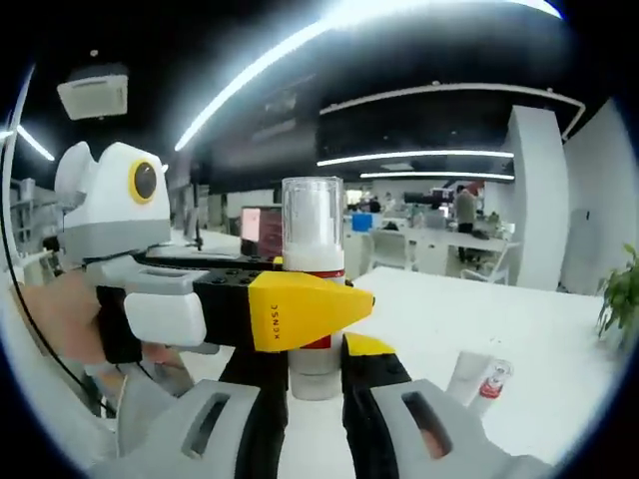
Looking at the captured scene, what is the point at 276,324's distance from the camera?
2.72 inches

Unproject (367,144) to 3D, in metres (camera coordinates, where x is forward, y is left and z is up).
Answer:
(4.327, -1.162, 2.165)

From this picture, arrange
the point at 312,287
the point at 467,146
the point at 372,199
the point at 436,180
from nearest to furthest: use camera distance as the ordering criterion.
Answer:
the point at 312,287 → the point at 467,146 → the point at 436,180 → the point at 372,199

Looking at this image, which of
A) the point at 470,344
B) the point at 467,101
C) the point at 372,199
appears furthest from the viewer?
the point at 372,199

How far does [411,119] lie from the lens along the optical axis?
307.4 centimetres

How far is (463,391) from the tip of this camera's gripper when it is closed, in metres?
0.28

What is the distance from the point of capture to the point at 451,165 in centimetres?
455.5

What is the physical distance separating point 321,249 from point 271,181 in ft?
1.93

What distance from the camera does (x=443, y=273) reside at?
2.09m

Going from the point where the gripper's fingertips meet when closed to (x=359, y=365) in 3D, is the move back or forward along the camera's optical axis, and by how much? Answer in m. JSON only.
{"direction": "back", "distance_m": 0.053}

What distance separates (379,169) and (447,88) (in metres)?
3.88

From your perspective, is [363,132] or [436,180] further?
[436,180]

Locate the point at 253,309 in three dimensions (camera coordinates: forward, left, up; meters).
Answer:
(0.068, 0.022, -0.024)

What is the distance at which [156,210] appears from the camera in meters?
0.10

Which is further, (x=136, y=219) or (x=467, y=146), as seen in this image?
(x=467, y=146)

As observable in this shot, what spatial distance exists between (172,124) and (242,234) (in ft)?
9.45

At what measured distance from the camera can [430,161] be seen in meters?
4.80

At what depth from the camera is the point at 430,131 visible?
10.924 feet

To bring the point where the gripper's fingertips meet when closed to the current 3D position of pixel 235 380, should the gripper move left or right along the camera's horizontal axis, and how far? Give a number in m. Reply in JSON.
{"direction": "left", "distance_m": 0.042}

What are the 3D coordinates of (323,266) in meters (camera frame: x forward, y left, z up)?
(0.089, -0.003, -0.011)

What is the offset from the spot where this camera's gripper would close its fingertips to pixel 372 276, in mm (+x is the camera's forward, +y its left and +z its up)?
(973, -293, -142)

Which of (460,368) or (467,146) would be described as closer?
(460,368)

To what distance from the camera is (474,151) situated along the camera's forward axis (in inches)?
136.87

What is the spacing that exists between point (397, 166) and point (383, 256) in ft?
13.64

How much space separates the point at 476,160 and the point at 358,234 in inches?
170.75

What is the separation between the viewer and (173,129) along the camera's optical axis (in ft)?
7.94

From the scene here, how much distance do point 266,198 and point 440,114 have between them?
381.5 centimetres
